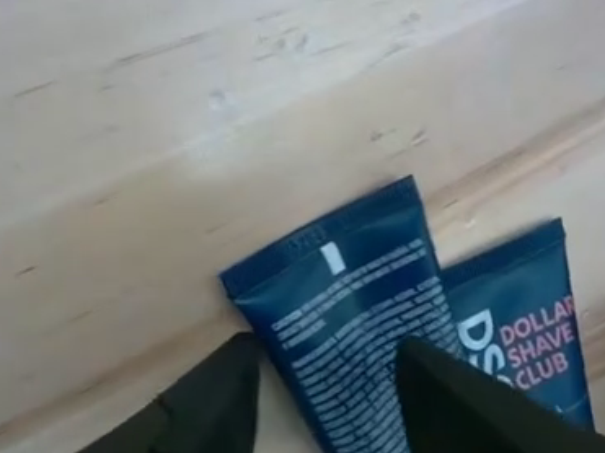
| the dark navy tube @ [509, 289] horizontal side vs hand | right |
